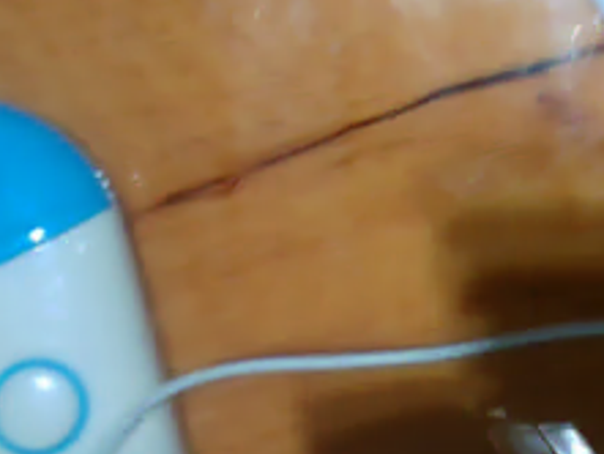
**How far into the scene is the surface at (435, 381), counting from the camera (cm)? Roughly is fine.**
Approximately 34 cm

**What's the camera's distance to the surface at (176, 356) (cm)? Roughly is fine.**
Approximately 36 cm

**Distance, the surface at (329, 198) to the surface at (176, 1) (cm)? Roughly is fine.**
Approximately 7 cm

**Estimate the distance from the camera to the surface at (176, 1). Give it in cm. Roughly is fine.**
Approximately 34 cm

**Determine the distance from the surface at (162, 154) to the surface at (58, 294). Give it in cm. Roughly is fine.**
Approximately 5 cm

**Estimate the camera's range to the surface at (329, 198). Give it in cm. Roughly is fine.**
Approximately 34 cm

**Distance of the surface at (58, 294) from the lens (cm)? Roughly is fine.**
Approximately 33 cm

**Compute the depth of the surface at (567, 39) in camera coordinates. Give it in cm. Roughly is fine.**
Approximately 33 cm

